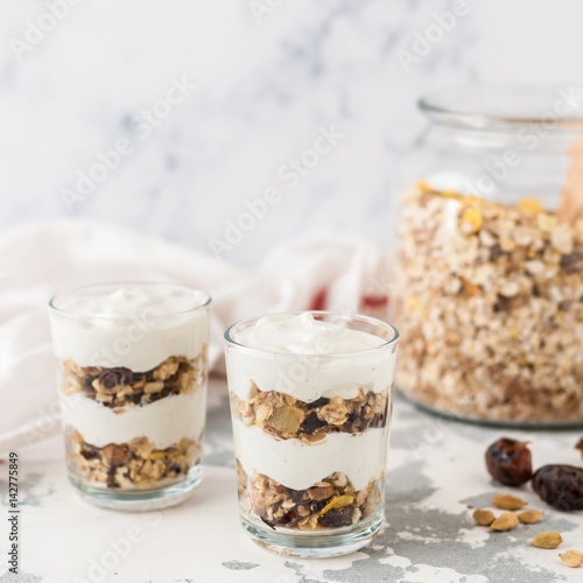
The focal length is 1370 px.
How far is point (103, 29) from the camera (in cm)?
85.6
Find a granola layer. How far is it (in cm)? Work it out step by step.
Location: (310, 414)
Opposite edges: (233, 412), (386, 414)
Size in the image = √((386 − 233)² + (414 − 412)²) = 153 px
True size ≈ 6.2 cm
Distance from the camera = focal length × true size ÷ size in the image = 1370 × 6.2 ÷ 153 = 55.5 cm
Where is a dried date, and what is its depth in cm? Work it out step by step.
Location: (510, 462)
Opposite edges: (493, 443), (526, 482)
Size in the image = √((526 − 493)² + (482 − 443)²) = 51 px
True size ≈ 2.4 cm
Distance from the camera = focal length × true size ÷ size in the image = 1370 × 2.4 ÷ 51 = 64.5 cm
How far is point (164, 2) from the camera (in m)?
0.848
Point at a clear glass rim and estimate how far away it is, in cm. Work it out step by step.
Location: (316, 355)
Opposite edges: (225, 336), (398, 334)
Size in the image = √((398 − 225)² + (336 − 334)²) = 173 px
True size ≈ 7.2 cm
Distance from the camera = focal length × true size ÷ size in the image = 1370 × 7.2 ÷ 173 = 57.0 cm
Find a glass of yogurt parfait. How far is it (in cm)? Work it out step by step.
Location: (311, 428)
Opposite edges: (311, 311), (314, 556)
Size in the image = √((314 − 311)² + (556 − 311)²) = 245 px
True size ≈ 10.0 cm
Distance from the camera = focal length × true size ÷ size in the image = 1370 × 10.0 ÷ 245 = 55.9 cm
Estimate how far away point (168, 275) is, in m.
0.836
